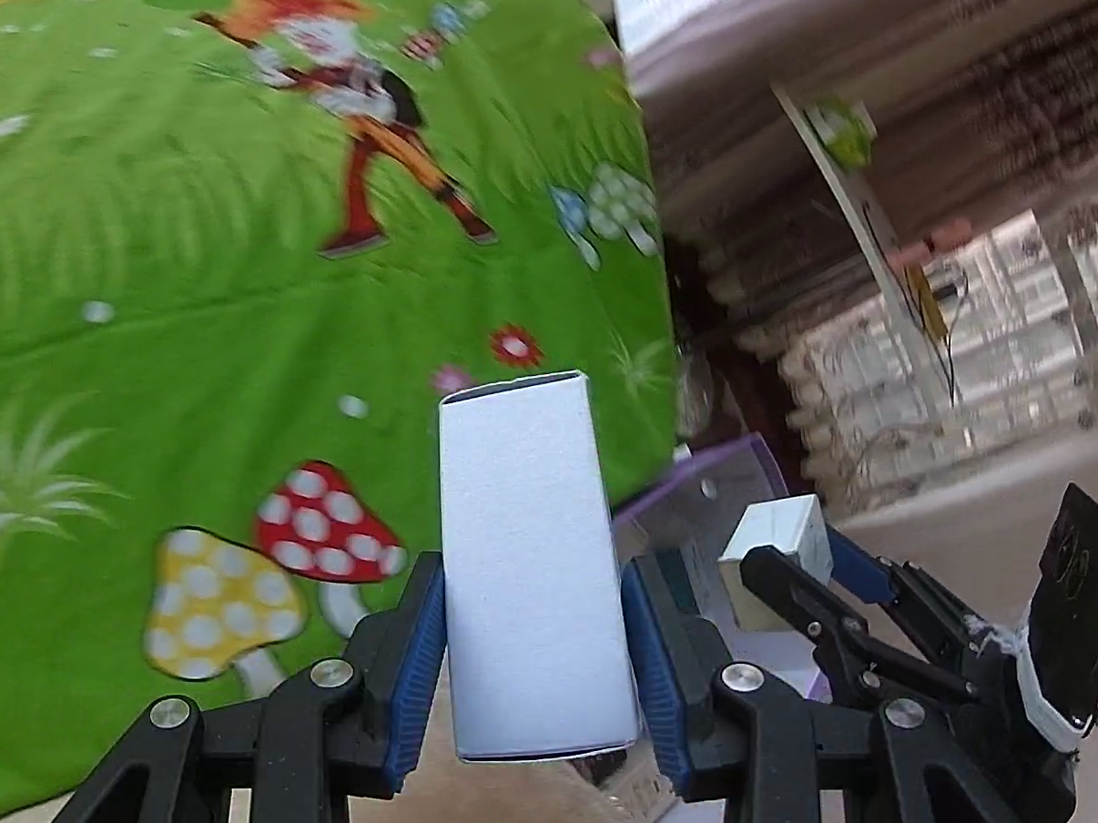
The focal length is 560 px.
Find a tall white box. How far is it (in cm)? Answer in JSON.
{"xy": [535, 521], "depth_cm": 11.1}
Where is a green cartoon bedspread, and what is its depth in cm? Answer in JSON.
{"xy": [180, 202], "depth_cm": 20.7}
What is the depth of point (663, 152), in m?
0.963
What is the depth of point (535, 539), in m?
0.109
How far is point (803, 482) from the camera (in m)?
1.656
